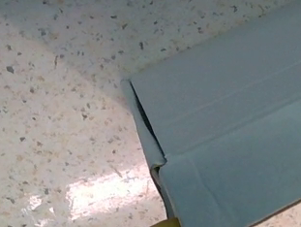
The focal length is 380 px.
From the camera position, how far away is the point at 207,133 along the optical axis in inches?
4.04

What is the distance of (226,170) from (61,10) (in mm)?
151

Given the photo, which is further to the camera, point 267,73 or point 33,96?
point 33,96

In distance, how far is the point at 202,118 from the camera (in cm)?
11.3

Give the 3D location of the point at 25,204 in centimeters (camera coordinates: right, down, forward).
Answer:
(-7.4, 5.4, 23.2)

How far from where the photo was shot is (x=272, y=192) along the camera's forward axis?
0.087 m

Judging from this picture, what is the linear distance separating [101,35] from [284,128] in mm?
140

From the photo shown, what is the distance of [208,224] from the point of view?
3.30 inches

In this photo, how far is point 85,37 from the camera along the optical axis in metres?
0.212

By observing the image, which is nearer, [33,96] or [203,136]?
[203,136]

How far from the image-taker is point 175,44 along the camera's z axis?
218 millimetres

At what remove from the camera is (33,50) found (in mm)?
211

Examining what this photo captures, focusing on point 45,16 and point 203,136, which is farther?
point 45,16

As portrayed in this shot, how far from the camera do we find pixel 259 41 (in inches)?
6.67

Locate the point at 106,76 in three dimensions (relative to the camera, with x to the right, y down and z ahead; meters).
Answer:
(-0.025, -0.021, 0.218)

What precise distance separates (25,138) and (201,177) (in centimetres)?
15.5

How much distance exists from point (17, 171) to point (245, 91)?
156mm

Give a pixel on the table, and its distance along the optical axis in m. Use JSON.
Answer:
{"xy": [16, 66], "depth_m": 0.212}
